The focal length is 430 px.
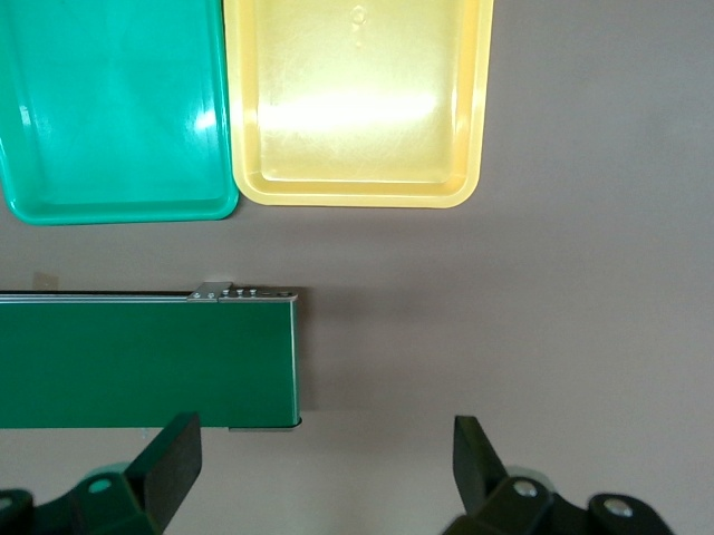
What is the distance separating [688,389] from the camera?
0.566 metres

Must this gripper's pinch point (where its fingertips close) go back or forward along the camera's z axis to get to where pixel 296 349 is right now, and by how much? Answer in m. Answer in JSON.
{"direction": "forward", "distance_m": 0.310}

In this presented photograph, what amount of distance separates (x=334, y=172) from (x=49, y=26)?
1.081 ft

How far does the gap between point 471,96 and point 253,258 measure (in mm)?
301

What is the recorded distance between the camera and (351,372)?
55.2 centimetres

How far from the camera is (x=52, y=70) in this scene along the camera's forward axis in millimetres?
456

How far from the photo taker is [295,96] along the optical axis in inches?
18.36

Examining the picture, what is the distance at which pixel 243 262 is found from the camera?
1.684ft

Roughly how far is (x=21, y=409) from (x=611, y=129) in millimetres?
731

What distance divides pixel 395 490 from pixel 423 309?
0.886 ft

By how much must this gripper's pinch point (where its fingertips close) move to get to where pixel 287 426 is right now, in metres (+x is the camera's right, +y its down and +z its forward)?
(-0.072, 0.120, 0.328)

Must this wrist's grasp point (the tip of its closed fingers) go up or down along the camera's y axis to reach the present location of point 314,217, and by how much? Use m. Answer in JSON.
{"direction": "up", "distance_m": 0.120}

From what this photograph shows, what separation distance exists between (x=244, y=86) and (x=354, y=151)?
0.432 ft

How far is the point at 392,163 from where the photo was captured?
1.599 ft

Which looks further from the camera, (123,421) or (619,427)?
(619,427)

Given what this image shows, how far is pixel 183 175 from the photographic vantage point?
1.591 ft

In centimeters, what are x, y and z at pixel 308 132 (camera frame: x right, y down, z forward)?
(-5.7, -15.2, 47.6)

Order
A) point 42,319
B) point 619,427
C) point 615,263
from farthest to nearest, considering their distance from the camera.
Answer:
1. point 619,427
2. point 615,263
3. point 42,319

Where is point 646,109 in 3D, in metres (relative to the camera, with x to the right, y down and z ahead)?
(0.321, -0.179, 0.479)

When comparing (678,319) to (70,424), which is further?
(678,319)

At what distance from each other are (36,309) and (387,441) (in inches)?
17.38

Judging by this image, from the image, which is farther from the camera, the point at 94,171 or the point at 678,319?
the point at 678,319

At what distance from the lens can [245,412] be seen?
1.588 feet

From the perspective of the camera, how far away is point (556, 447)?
23.02 inches

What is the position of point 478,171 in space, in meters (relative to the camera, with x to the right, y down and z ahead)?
(0.129, -0.107, 0.469)

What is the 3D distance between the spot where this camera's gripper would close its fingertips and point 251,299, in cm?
30.8

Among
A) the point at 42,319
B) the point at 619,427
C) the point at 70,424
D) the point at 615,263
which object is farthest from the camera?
the point at 619,427
